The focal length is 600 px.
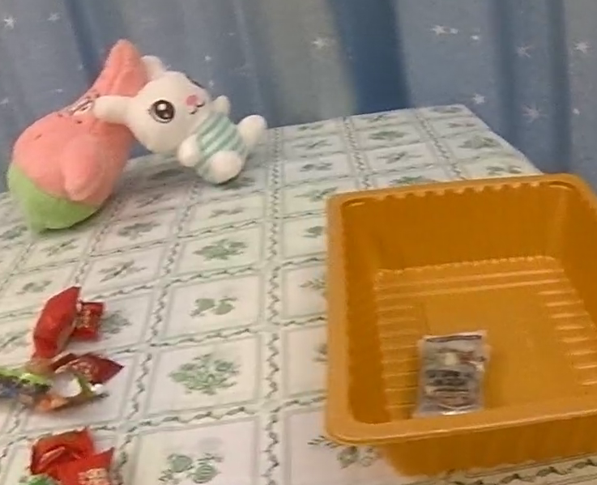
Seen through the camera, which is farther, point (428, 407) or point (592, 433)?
point (428, 407)

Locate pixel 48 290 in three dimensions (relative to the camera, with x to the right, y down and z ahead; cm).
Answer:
(-25.3, 4.0, 57.9)

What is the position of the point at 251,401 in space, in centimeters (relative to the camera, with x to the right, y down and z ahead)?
(-3.1, 10.5, 39.2)

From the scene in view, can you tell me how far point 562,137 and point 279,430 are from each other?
0.788 m

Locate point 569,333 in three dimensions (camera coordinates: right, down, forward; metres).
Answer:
(0.193, 0.058, 0.399)

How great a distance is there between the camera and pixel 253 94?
100.1 centimetres

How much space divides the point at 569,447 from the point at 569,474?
0.054 ft

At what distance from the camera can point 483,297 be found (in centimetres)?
45.1

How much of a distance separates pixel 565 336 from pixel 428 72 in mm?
621

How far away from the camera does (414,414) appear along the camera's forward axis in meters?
0.330

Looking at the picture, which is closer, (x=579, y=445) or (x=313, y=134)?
(x=579, y=445)

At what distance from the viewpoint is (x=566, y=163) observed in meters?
0.948

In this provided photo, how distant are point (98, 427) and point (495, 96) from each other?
77.9 centimetres

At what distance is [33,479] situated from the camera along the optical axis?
1.168 ft

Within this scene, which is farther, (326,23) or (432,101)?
(432,101)

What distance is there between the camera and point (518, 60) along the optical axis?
899 millimetres

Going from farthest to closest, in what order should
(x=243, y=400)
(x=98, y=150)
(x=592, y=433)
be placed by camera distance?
(x=98, y=150) > (x=243, y=400) > (x=592, y=433)

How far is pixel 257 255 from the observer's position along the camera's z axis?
55.8cm

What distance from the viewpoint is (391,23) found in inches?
35.76

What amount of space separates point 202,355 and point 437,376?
181 mm

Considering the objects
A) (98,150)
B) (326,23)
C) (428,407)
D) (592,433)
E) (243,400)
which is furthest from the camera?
(326,23)

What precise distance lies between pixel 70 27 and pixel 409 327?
0.893 meters

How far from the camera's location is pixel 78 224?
2.348ft
